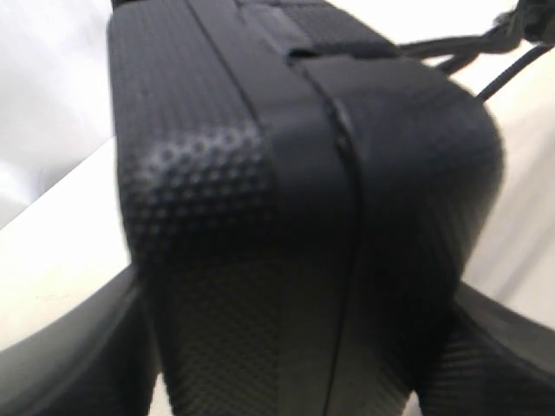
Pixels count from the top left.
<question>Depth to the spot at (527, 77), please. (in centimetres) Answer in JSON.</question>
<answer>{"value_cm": 30.8}</answer>
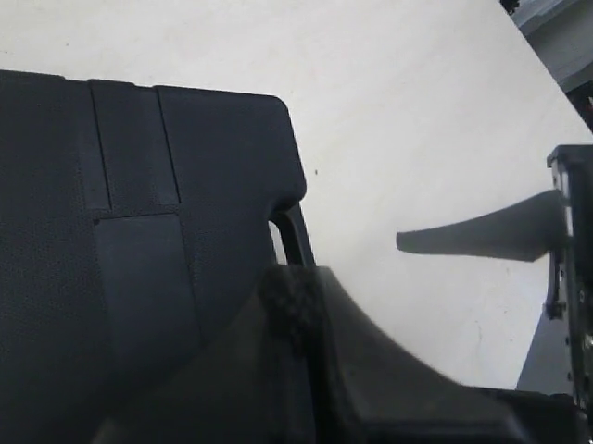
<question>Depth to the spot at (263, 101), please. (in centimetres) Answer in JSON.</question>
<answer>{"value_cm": 33.9}</answer>
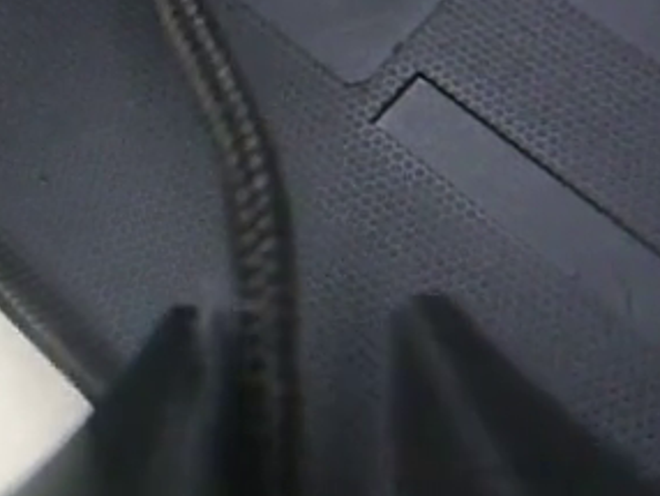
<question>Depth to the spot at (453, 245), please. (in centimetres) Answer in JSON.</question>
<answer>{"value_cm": 14.0}</answer>
